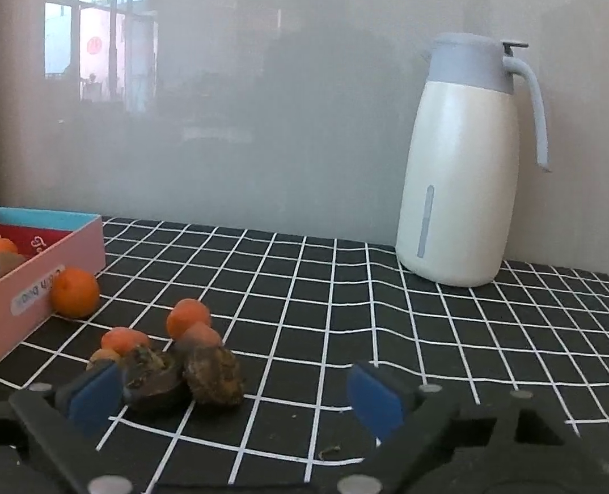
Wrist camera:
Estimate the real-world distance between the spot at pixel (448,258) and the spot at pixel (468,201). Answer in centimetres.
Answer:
I'd say 6.5 centimetres.
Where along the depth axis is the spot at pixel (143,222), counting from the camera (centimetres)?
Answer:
The depth is 55.7 centimetres.
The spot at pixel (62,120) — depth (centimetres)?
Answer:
The camera is 57.3 centimetres from the spot at pixel (62,120).
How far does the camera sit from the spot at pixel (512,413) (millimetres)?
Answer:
The camera is 78 millimetres from the spot at pixel (512,413).
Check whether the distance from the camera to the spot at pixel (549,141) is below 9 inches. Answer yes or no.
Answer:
no
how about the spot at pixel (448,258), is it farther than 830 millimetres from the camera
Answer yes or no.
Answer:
no
